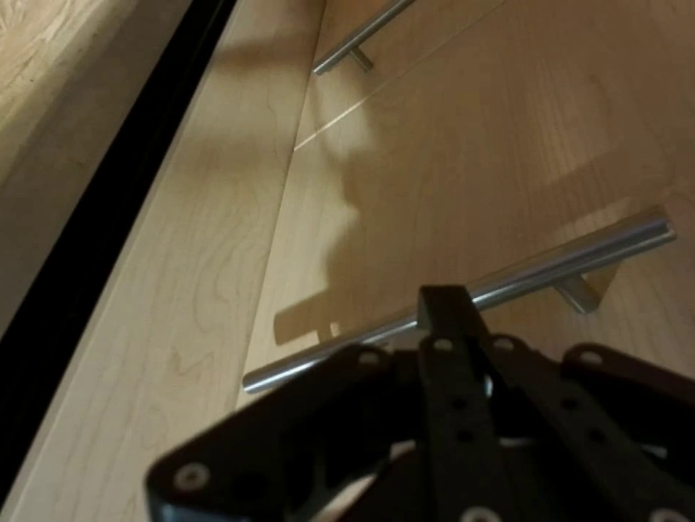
Give a pixel on a wood side panel, and its distance along the optical axis in centimetres.
[202, 305], 33 centimeters
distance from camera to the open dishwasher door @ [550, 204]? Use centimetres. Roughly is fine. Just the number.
not found
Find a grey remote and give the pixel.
grey remote not found
